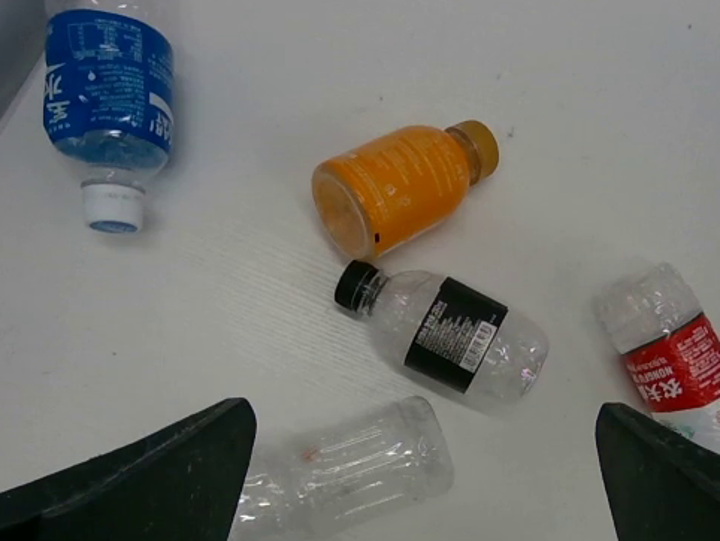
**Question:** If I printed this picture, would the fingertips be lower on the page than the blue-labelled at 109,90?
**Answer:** yep

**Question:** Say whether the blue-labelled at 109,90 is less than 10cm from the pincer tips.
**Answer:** nope

